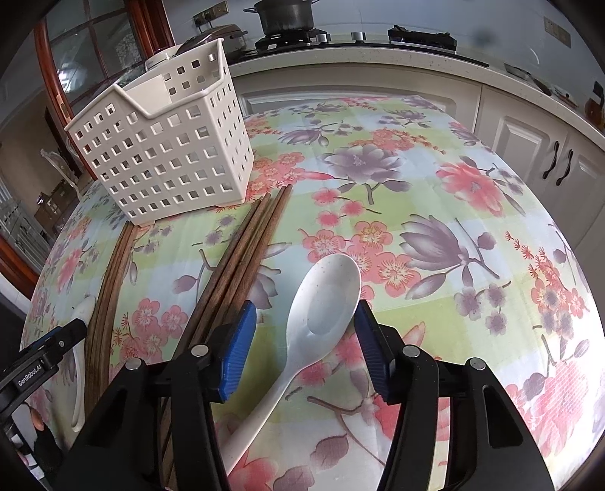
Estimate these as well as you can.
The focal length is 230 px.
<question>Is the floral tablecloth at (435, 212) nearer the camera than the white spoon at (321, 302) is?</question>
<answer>Nope.</answer>
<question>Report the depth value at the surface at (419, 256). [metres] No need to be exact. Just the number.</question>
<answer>0.14</answer>
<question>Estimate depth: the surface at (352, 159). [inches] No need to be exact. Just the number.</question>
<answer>9</answer>
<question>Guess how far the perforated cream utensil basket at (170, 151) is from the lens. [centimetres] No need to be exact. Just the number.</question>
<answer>15</answer>
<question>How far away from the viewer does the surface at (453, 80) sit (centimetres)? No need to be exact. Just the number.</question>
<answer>34</answer>
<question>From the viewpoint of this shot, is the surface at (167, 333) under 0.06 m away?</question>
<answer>Nope.</answer>
